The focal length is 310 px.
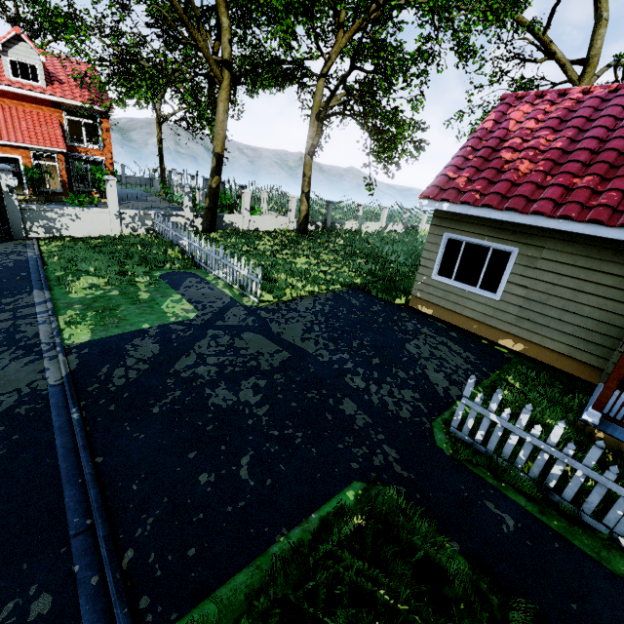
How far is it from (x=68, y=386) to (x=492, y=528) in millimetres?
6286

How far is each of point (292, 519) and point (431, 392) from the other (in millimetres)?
3577

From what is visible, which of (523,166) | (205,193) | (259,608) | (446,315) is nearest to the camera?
(259,608)

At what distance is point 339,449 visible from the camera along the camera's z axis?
4414 mm

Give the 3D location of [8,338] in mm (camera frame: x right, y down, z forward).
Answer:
(-5856, 517, 6016)

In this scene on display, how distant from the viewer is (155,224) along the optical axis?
14.9 meters

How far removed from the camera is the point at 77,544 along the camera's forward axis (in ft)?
10.1

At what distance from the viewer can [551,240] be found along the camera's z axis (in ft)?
23.7

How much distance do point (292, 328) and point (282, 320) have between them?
0.48 metres

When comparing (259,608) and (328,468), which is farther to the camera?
(328,468)

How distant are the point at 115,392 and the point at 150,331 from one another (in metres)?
2.04

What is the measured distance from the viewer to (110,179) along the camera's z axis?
1334cm

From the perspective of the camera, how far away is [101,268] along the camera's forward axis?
10023mm

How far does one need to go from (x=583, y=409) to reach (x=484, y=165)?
6446 millimetres

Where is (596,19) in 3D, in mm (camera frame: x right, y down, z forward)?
(18105, -18602, 19875)

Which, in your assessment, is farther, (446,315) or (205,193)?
(205,193)

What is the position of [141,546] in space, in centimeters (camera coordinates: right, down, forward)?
(-169, 233, 310)

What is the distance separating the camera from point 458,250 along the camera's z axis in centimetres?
890

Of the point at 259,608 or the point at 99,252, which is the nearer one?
the point at 259,608

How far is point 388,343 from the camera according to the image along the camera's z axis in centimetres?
750

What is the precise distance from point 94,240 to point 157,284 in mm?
5855

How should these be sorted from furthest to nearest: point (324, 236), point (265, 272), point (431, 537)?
point (324, 236) → point (265, 272) → point (431, 537)

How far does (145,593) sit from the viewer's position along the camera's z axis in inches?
109
